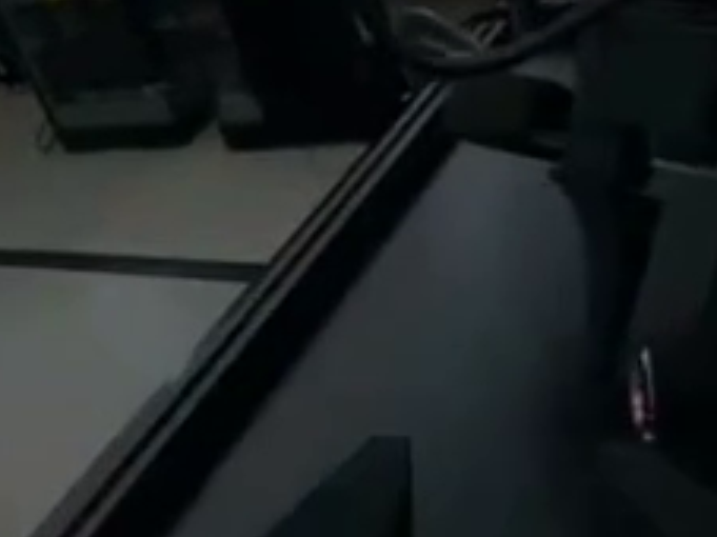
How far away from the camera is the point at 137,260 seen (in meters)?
2.410

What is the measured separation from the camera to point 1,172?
3.136 metres

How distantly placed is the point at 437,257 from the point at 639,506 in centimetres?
40.5

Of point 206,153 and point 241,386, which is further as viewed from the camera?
point 206,153

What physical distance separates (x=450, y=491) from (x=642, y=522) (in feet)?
0.927

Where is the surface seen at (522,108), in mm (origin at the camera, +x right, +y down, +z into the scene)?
(59, -57, 368)

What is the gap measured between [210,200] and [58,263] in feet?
1.304

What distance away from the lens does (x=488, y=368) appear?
1.350 ft

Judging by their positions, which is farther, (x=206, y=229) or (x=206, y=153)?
(x=206, y=153)

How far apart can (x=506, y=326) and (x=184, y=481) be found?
0.146 m

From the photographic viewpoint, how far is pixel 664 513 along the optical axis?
8.3 cm

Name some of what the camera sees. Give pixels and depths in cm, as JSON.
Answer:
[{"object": "red glint", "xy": [639, 390], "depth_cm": 37.1}]

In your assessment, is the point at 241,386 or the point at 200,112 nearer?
the point at 241,386

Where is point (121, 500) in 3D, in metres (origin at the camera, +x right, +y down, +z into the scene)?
(-0.089, 0.088, 0.387)

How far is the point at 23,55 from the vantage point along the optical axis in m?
3.012

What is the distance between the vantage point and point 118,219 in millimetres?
2626

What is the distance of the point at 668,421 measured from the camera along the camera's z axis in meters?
0.356

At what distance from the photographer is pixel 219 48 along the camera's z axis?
270.1 centimetres
